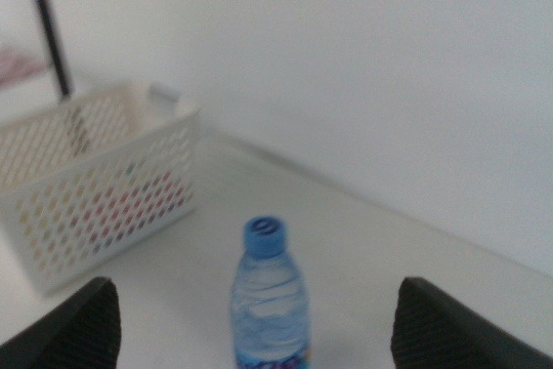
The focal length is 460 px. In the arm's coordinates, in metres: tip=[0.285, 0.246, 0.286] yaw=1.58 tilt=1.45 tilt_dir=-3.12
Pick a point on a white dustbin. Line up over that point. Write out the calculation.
White dustbin: pixel (83, 175)
Where the gripper would land: below the image
Offset right in the image ≈ -0.182 m
Offset up in the image ≈ 0.348 m
Image right, in the arm's axes = (cos(yaw), sin(yaw)) = (cos(1.58), sin(1.58)) = (-0.009, 1.000)
Image up, in the arm's axes = (-sin(yaw), cos(yaw)) = (-1.000, -0.009)
Move = offset right × image right + offset up × image up = -0.182 × (-0.009, 1.000) + 0.348 × (-1.000, -0.009) = (-0.346, -0.185) m
Goal = tip + move = (0.285, 0.246) + (-0.346, -0.185) = (-0.061, 0.061) m
Length of the move = √((-0.346)² + (-0.185)²) = 0.392 m
Already lined up (within 0.02 m)? 0.392 ≥ 0.02, so no
